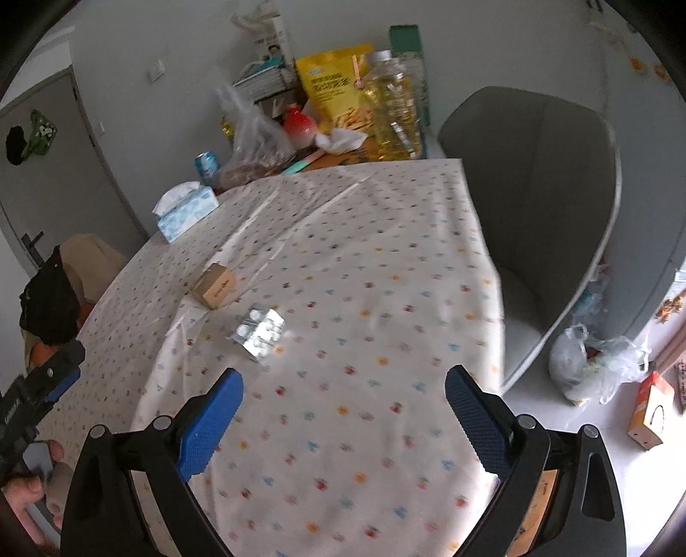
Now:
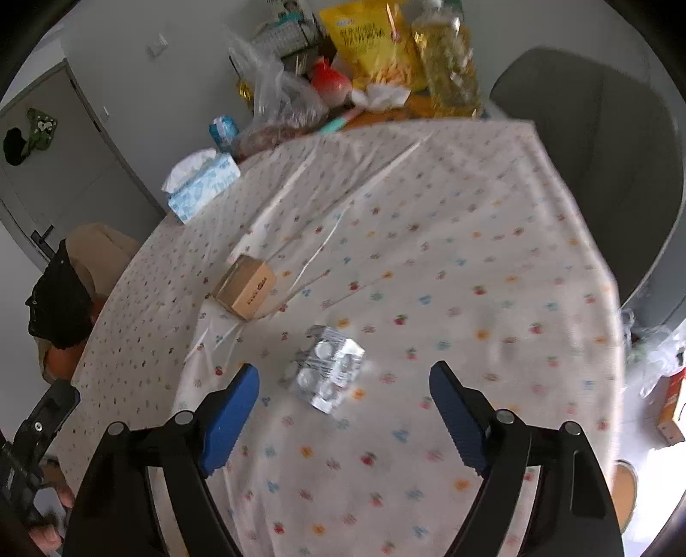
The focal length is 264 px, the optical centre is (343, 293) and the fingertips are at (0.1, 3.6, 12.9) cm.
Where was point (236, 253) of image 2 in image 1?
[209, 263]
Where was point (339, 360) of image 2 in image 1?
[264, 322]
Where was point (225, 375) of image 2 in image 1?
[194, 345]
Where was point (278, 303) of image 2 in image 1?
[235, 297]
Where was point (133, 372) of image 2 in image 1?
[121, 353]
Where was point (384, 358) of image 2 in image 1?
[298, 328]
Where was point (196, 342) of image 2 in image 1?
[175, 323]
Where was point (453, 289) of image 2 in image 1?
[351, 285]
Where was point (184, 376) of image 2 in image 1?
[163, 346]
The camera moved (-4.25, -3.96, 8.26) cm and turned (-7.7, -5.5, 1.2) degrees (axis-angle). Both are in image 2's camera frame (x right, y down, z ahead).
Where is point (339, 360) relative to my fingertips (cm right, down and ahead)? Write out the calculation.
Same point in image 1: (264, 322)
Lens distortion: small
Without the rotation = (264, 322) rotated by (7.7, 5.5, -1.2) degrees = (292, 287)
Shift in y = 287 - 360 = -73 px
Pixels from centre = 287 - 293 = -6 px
Depth = (focal length * move down - pixels from centre * move ahead) / shift = (264 * (-3.96) - (-6) * 8.26) / (-73) = (-1045.44 - (-49.56)) / (-73) = -995.88 / (-73) = 13.6 cm
Right of the camera = (x - centre x) * depth / focal length = (339 - 343) * 13.6 / 264 = -0.2 cm
Down from the camera = (y - centre y) * depth / focal length = (360 - 293) * 13.6 / 264 = 3.5 cm
Offset = (right, down, depth) - fingertips = (-0.2, 3.5, 13.6) - (0.1, 3.6, 12.9) = (-0.3, -0.1, 0.7) cm
Would closing now pinch that exact spot? maybe
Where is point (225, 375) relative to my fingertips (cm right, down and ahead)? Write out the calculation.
Same point in image 1: (194, 345)
Lens distortion: large, but it has little effect on this depth
Without the rotation = (194, 345) rotated by (7.7, 5.5, -1.2) degrees = (229, 310)
Shift in y = 310 - 375 = -65 px
Pixels from centre = 310 - 293 = 17 px
Depth = (focal length * move down - pixels from centre * move ahead) / shift = (264 * (-3.96) - 17 * 8.26) / (-65) = (-1045.44 - 140.42) / (-65) = -1185.86 / (-65) = 18.2 cm
Right of the camera ≈ -9.1 cm
Down from the camera ≈ 6.3 cm
Offset = (right, down, depth) - fingertips = (-9.1, 6.3, 18.2) - (0.1, 3.6, 12.9) = (-9.2, 2.7, 5.3) cm
Would closing now pinch that exact spot? no
